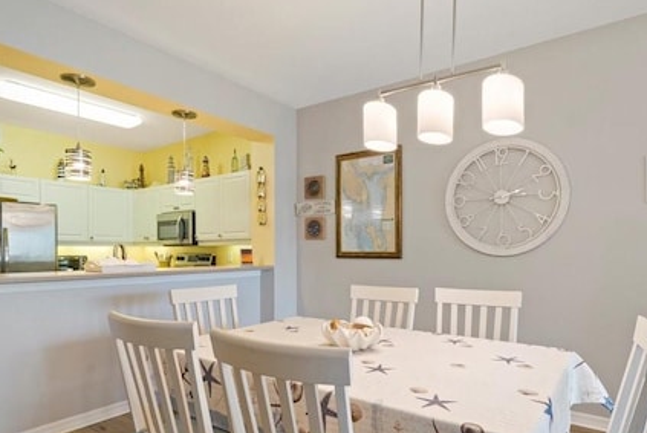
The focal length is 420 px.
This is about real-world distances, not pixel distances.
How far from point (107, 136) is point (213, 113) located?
2.52 metres

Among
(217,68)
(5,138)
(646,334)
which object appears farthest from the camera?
(5,138)

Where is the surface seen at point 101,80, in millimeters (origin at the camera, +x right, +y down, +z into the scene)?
(-1375, -831, 2778)

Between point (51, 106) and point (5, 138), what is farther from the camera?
point (5, 138)

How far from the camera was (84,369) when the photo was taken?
2769 mm

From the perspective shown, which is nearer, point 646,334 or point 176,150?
point 646,334

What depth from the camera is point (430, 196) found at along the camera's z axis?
3.28 meters

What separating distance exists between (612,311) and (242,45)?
9.79 feet

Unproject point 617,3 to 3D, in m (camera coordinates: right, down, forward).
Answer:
(1.69, -1.20, 2.45)

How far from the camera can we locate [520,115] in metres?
1.43

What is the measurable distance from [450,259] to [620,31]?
5.80ft

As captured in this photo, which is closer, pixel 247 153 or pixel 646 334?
pixel 646 334

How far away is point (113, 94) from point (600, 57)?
3.17 meters

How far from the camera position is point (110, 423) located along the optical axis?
9.01 feet

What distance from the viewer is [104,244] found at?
5.46 metres

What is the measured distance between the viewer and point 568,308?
262 cm

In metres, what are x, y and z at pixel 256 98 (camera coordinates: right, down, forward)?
(-0.58, -1.01, 3.82)

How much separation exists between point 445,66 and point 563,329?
6.79 feet

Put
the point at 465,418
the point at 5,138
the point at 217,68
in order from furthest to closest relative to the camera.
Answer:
the point at 5,138 > the point at 217,68 > the point at 465,418

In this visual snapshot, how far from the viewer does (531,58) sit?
290 cm

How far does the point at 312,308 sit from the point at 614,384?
8.10ft

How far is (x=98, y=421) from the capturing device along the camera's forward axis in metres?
2.77

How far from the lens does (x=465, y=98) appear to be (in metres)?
3.12
